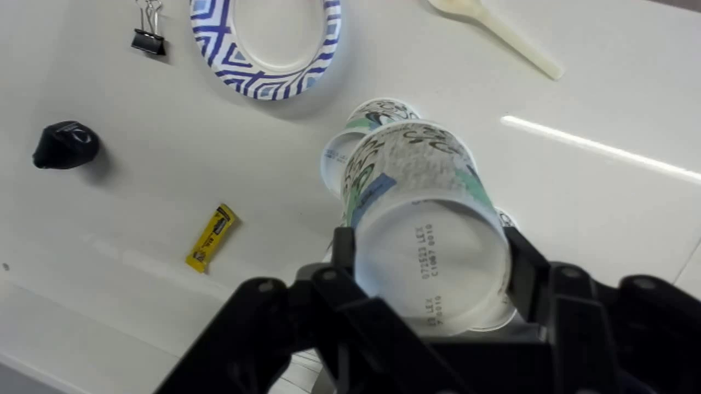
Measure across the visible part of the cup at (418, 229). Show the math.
True span ≈ 5.2 cm
Edges: (356, 241), (497, 214)
Span in pixels = √((497 − 356)² + (241 − 214)²) = 144 px
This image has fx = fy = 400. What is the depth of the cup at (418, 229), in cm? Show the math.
Depth = focal length × true span / span in pixels = 400 × 5.2 / 144 = 14.4 cm
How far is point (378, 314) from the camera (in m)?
0.096
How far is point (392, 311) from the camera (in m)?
0.097
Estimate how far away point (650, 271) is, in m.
0.388
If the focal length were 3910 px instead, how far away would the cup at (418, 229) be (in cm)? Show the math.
Depth = focal length × true span / span in pixels = 3910 × 5.2 / 144 = 141.2 cm
